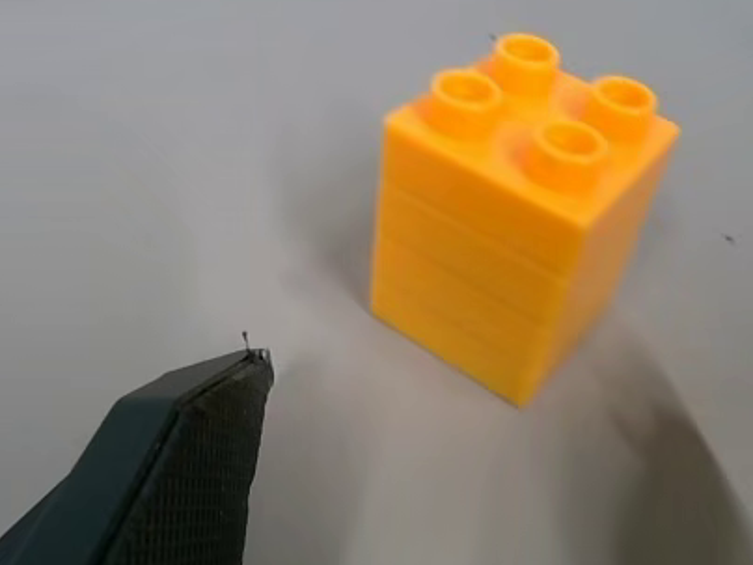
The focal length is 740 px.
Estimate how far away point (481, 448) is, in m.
0.111
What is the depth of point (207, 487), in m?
0.075
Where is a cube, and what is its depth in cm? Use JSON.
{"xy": [519, 235], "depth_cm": 9.6}
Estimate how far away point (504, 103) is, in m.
0.101
